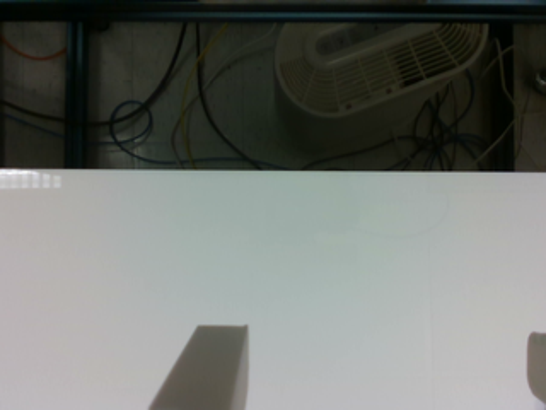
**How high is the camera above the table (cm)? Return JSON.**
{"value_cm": 45.7}

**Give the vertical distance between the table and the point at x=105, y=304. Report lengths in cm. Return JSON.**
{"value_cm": 0.0}

